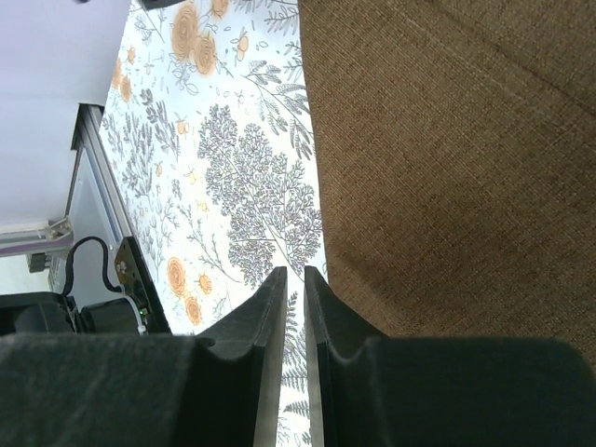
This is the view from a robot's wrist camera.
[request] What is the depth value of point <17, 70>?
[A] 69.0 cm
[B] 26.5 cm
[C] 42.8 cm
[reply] C
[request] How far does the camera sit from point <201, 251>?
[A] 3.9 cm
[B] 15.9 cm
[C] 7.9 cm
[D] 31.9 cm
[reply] D
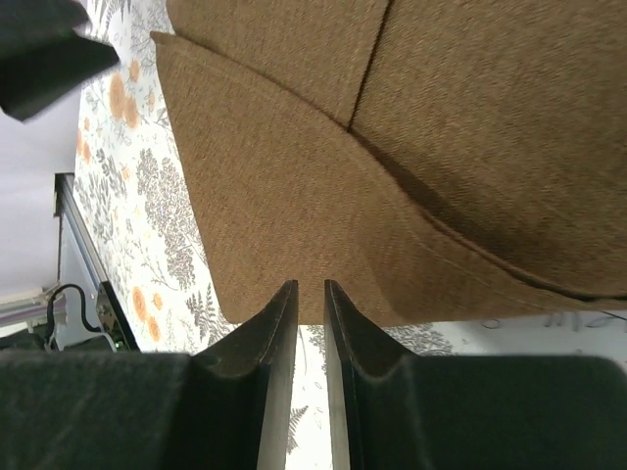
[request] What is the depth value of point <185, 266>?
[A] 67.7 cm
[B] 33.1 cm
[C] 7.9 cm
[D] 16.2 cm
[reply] B
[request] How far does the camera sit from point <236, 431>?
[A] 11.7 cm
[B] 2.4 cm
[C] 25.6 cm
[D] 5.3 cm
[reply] D
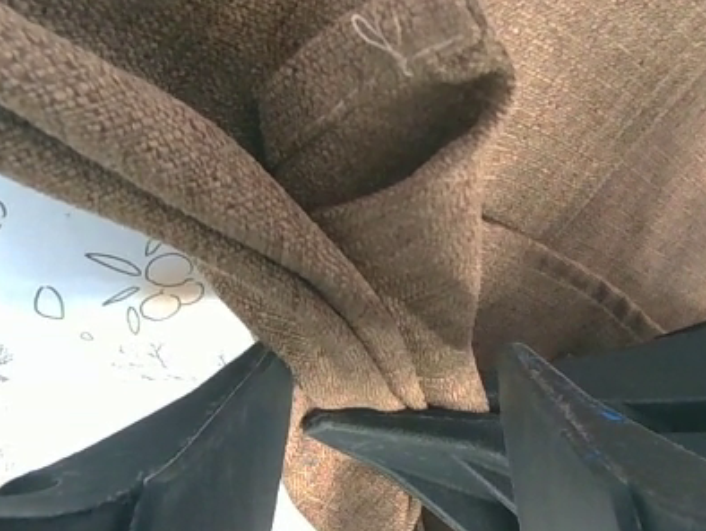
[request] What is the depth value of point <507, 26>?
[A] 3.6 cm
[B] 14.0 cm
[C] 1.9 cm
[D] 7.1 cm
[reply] B
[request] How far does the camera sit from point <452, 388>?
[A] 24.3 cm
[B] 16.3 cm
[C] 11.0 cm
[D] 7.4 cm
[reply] B
